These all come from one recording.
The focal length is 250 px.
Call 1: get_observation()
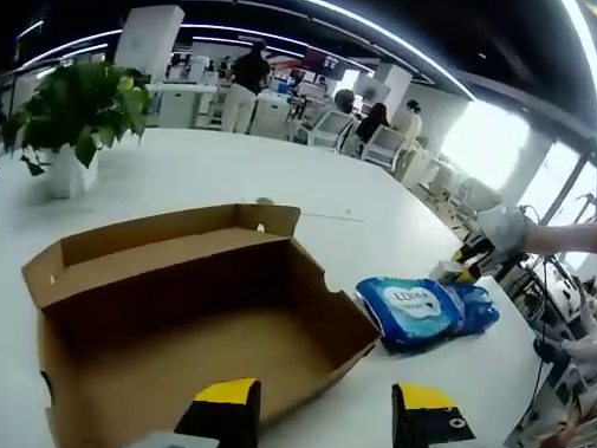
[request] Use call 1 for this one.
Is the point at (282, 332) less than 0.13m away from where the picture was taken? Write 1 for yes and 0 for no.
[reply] 0
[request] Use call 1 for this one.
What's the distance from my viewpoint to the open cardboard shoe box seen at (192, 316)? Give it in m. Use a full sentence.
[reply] The open cardboard shoe box seen at (192, 316) appears at a camera distance of 0.259m.
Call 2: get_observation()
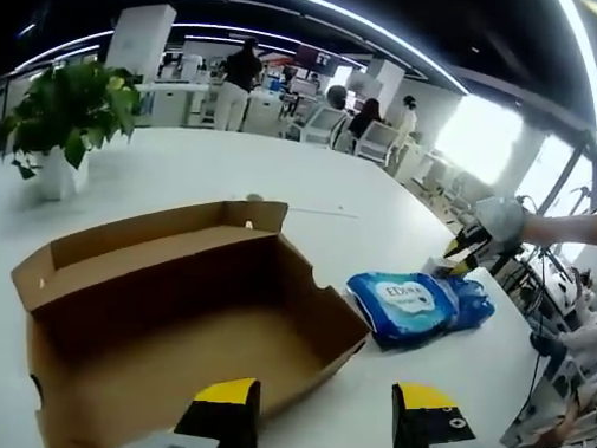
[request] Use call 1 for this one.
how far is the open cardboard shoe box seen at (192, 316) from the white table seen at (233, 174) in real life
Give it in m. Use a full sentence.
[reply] The white table seen at (233, 174) and the open cardboard shoe box seen at (192, 316) are 0.434m apart.
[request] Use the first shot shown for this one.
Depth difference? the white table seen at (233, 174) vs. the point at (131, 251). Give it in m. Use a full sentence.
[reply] The additional distance from the camera to the white table seen at (233, 174), beyond the point at (131, 251), is 0.343m.
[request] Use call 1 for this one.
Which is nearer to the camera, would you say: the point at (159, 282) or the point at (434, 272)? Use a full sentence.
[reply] Of the two, the point at (159, 282) and the point at (434, 272), the one nearest the camera is the point at (159, 282).
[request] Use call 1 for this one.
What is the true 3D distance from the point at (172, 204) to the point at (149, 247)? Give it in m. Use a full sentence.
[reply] The segment joining the point at (172, 204) and the point at (149, 247) has a length of 0.168m.
